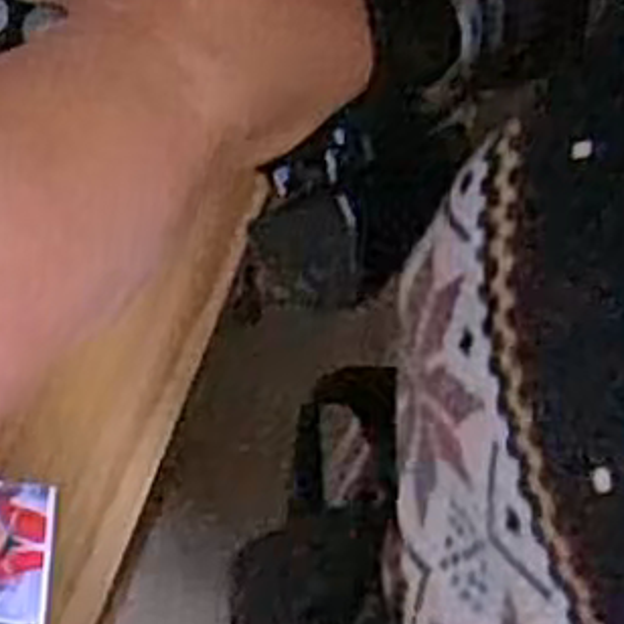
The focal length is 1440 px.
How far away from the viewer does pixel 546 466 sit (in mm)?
268

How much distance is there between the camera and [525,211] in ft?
0.96

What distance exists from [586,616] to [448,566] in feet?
0.15

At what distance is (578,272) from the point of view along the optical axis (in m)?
0.28

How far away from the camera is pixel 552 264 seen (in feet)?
0.92

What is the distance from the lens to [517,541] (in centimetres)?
27.8

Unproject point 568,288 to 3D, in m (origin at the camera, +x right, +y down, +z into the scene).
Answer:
(0.048, -0.004, 0.275)

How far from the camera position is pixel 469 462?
29.2cm

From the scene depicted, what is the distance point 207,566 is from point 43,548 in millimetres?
1072

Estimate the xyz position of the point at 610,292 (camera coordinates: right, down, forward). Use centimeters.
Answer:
(5.5, -0.4, 27.0)

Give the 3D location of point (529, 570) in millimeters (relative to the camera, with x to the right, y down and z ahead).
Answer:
(40, 48, 275)

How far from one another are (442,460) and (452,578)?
2.4 cm

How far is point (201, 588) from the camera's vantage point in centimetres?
134.5

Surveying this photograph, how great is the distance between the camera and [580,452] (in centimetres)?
26.0

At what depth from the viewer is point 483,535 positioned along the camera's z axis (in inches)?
11.39

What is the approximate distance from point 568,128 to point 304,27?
0.203 feet

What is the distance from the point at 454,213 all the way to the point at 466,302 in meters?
0.02

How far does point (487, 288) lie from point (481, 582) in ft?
0.19
